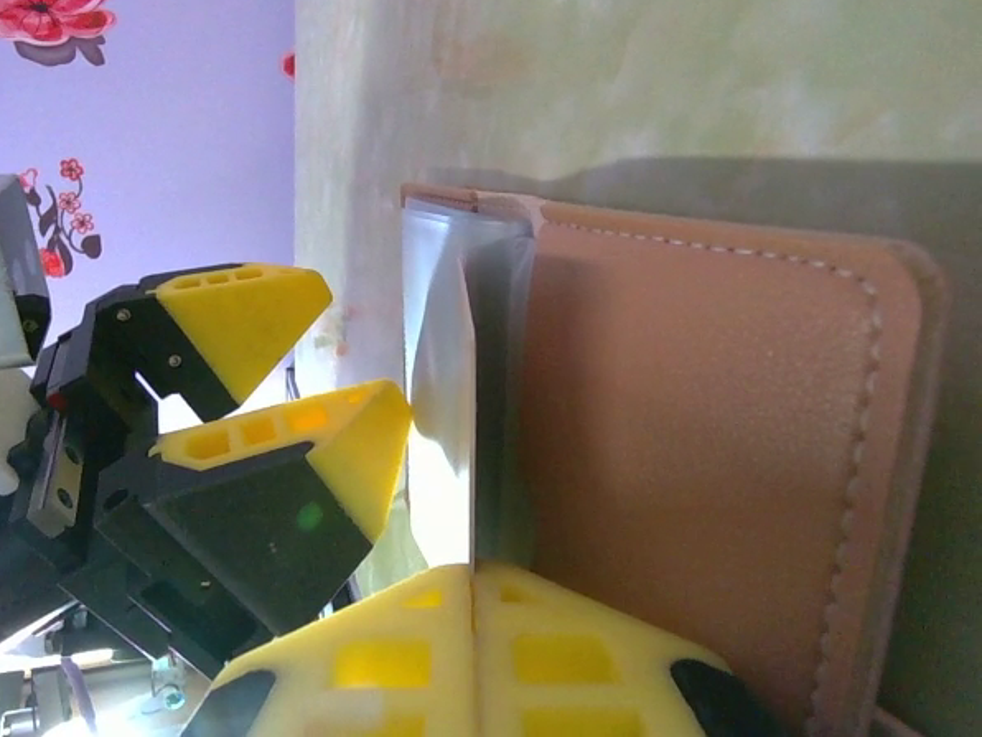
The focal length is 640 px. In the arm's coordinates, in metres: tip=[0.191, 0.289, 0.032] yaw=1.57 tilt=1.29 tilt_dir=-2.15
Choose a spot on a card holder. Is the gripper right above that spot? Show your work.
Card holder: at (702, 441)
Going straight down, the gripper lands at: (565, 582)
Error right in the picture ~ 0.031 m
Error up in the picture ~ 0.022 m
Picture right, in the arm's axes = (cos(yaw), sin(yaw)) = (cos(1.57), sin(1.57)) = (0.001, 1.000)
Picture up, in the arm's axes = (-sin(yaw), cos(yaw)) = (-1.000, 0.001)
Move = error right * picture right + error up * picture up = 0.031 * (0.001, 1.000) + 0.022 * (-1.000, 0.001) = (-0.022, 0.031) m
New position = tip + move = (0.191, 0.289) + (-0.022, 0.031) = (0.169, 0.320) m
Distance to move = sqrt((-0.022)**2 + 0.031**2) = 0.038 m
Lined up (within 0.02 m)? 0.038 >= 0.02, so no
